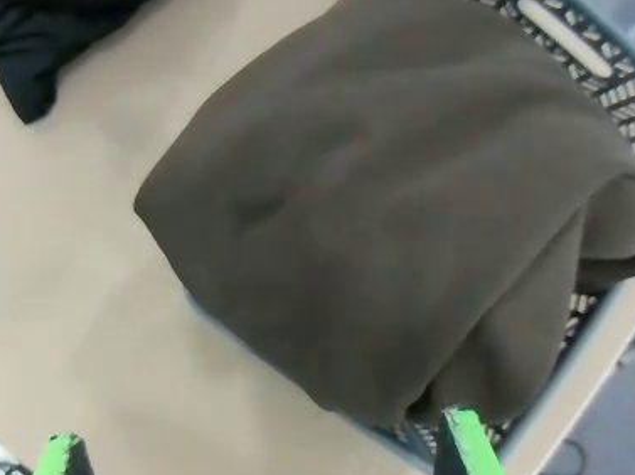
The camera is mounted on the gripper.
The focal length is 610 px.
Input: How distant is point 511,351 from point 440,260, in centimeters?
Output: 5 centimetres
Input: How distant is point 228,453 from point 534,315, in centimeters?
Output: 31 centimetres
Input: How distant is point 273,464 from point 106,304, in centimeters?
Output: 18 centimetres
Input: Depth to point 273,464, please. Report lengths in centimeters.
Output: 46 centimetres
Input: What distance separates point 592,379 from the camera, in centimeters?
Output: 48 centimetres
